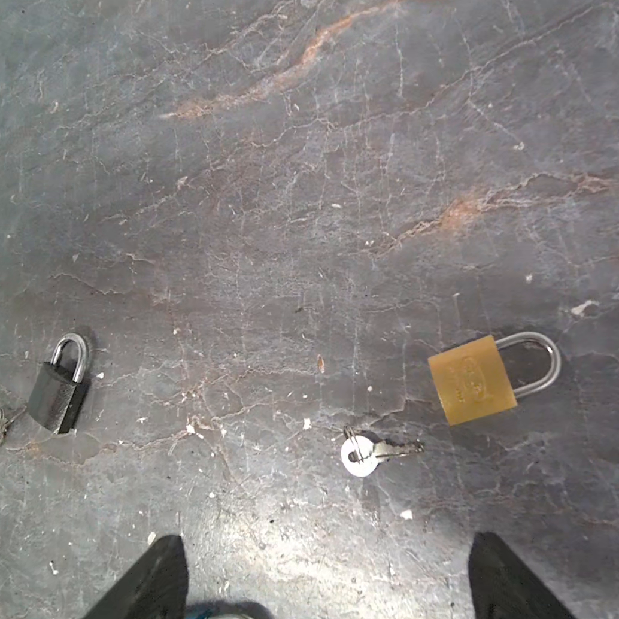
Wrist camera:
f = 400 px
Input: From the camera's view, is the claim 'the small silver key at (5, 416) is not right of the brass padlock at (472, 384)' mistaken?
Output: no
Input: To keep clear of the black padlock at (57, 393), should the operator jog the gripper to the left or right, as seen in the camera image?
Output: right
Input: Suppose a radar at the camera lens pinged once. Would the echo off the brass padlock at (472, 384) arrive after the echo off the small silver key at (5, 416)?
Output: no
Input: If the frame were rotated by two half-turns, where would the brass padlock at (472, 384) sit relative to the black padlock at (57, 393), right or left?
Output: right
Input: To make 'the small silver key at (5, 416) is ___ the camera than the brass padlock at (472, 384)' true, which would you put in the blank, farther from or closer to?
Output: farther from
Input: Which of the image's two halves, left or right, should you print if you want the small silver key at (5, 416) out of the print?
Output: right
